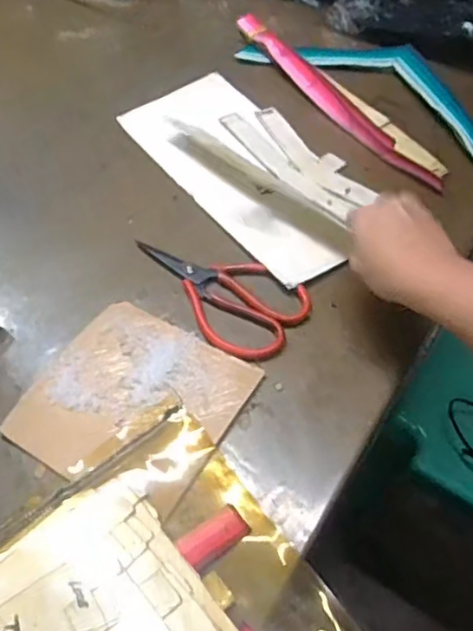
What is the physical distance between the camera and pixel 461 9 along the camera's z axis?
721 mm

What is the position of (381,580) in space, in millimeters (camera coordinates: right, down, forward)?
(257, 473, 1029)

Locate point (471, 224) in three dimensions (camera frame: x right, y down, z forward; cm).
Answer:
(23.7, -9.1, 60.2)

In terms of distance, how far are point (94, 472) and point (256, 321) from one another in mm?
191

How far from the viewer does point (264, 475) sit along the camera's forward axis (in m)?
0.441

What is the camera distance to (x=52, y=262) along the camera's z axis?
574 mm

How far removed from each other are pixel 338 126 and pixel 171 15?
1.178 feet

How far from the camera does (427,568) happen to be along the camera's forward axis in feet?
3.410

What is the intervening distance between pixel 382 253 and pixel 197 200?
239 millimetres

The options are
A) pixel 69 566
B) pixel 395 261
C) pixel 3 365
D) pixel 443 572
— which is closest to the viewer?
pixel 69 566

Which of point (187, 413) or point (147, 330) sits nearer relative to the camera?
point (187, 413)

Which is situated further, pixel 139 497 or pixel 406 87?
pixel 406 87

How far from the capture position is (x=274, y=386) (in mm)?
486

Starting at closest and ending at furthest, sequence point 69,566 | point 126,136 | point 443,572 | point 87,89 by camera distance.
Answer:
point 69,566
point 126,136
point 87,89
point 443,572

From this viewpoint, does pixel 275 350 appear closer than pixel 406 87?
Yes

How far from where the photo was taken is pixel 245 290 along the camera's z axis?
539mm

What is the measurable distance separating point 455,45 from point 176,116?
364 mm

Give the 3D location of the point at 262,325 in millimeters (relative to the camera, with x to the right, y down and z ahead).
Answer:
(23, 10, 521)

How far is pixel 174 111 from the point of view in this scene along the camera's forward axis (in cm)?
69.9

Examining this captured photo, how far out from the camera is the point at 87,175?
2.128 feet

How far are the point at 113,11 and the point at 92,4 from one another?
0.040 m

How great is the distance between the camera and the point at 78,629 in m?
0.353

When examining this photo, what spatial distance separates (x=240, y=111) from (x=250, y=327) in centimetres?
31.4
